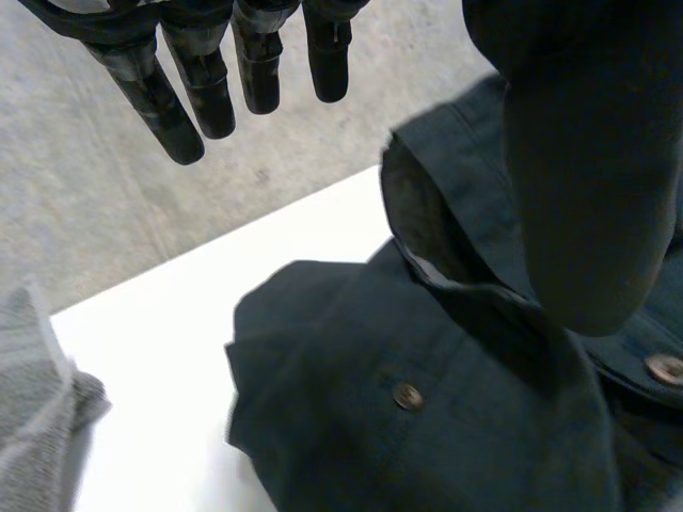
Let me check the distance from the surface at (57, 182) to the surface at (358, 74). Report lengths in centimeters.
~57 cm
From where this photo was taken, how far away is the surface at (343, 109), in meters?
~0.84 m
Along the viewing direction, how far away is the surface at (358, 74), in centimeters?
~84 cm
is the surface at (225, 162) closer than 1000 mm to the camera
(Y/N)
Y
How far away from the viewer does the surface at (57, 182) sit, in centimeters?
~57 cm
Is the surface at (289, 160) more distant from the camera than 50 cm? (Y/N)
Y
